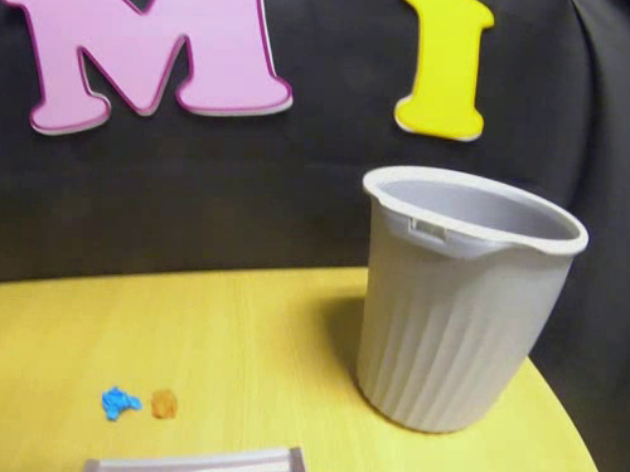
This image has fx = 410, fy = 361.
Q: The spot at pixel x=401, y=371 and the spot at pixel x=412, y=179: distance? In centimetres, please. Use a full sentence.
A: The spot at pixel x=412, y=179 lies at a distance from the spot at pixel x=401, y=371 of about 23.5 centimetres.
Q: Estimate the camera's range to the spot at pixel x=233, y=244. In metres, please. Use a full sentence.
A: The camera is separated from the spot at pixel x=233, y=244 by 0.646 metres.
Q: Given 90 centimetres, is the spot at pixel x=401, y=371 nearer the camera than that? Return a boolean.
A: true
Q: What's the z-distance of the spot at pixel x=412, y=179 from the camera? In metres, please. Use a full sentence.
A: The z-distance from the camera to the spot at pixel x=412, y=179 is 0.457 metres.
